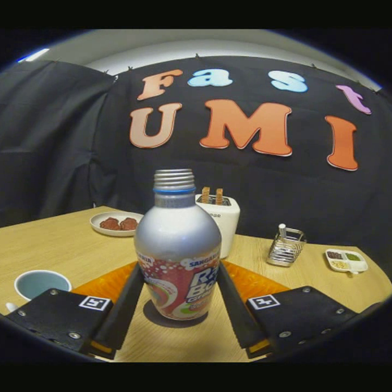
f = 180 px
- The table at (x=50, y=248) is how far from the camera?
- As far as I can tell, the table at (x=50, y=248) is 37.7 centimeters from the camera.
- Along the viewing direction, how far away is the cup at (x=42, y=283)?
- The cup at (x=42, y=283) is at a depth of 18.1 centimeters.
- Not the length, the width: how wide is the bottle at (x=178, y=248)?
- Side to side, the width of the bottle at (x=178, y=248) is about 5.9 centimeters.
